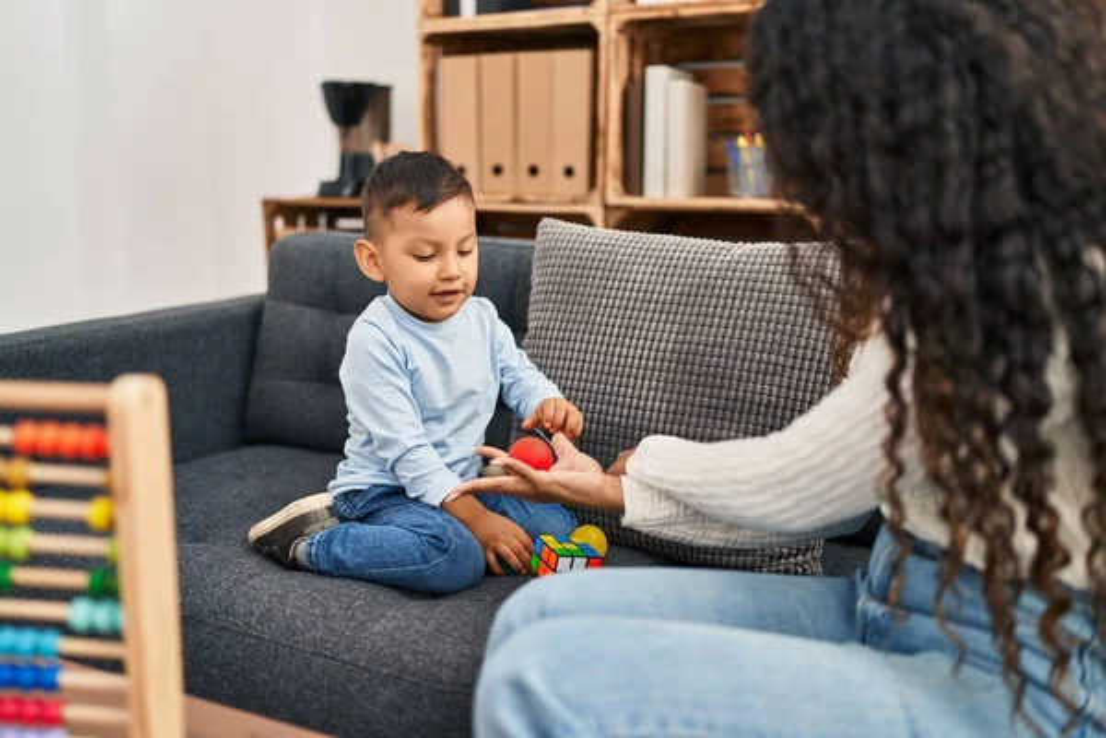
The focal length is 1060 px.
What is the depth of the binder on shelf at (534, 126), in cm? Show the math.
Opposite edges: (534, 52), (534, 201)
Real span ≈ 38.5 cm
Span in pixels = 201 − 52 = 149 px
Distance from the camera = focal length × real span ÷ span in pixels = 1060 × 38.5 ÷ 149 = 273.9 cm
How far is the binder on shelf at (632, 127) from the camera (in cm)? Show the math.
Opposite edges: (633, 76), (632, 196)
Real span ≈ 29.8 cm
Span in pixels = √((633 − 632)² + (196 − 76)²) = 120 px
Distance from the camera = focal length × real span ÷ span in pixels = 1060 × 29.8 ÷ 120 = 263.2 cm
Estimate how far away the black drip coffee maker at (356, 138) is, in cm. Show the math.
Opposite edges: (356, 80), (353, 196)
Real span ≈ 33.9 cm
Span in pixels = √((356 − 353)² + (196 − 80)²) = 116 px
Distance from the camera = focal length × real span ÷ span in pixels = 1060 × 33.9 ÷ 116 = 309.8 cm
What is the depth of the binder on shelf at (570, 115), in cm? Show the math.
Opposite edges: (575, 49), (572, 199)
Real span ≈ 38.2 cm
Span in pixels = √((575 − 572)² + (199 − 49)²) = 150 px
Distance from the camera = focal length × real span ÷ span in pixels = 1060 × 38.2 ÷ 150 = 269.9 cm
